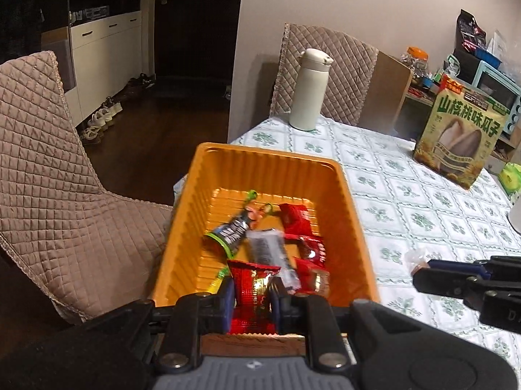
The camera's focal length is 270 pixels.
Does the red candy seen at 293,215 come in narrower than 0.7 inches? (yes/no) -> no
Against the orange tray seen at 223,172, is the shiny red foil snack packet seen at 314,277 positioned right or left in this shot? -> right
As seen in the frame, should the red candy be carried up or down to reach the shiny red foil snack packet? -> down
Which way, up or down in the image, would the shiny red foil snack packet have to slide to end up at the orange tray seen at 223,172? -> up
